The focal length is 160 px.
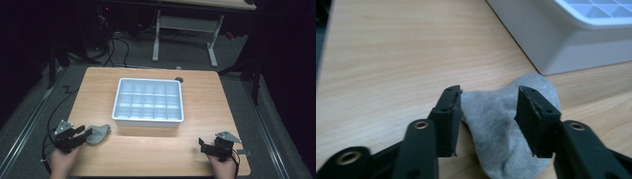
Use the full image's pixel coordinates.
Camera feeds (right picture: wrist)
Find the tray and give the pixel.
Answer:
(554, 37)

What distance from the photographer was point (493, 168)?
150 millimetres

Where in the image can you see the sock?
(506, 123)

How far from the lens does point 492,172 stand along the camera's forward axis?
5.86 inches

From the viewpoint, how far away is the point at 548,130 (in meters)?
0.07
